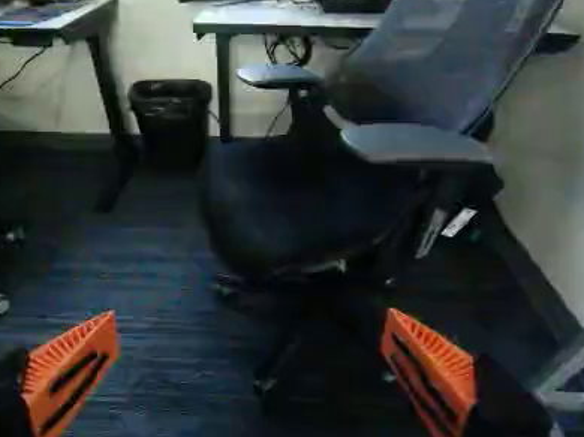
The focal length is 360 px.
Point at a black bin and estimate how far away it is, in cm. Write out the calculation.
Pixel: (171, 108)
Edge pixels: (170, 80), (170, 168)
Span in the image = 168 − 80 = 88 px
Real span ≈ 42.0 cm
Distance = focal length × real span ÷ span in the image = 360 × 42.0 ÷ 88 = 171.8 cm
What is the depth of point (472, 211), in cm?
137.9
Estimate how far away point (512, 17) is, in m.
0.57
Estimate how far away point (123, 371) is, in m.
1.05
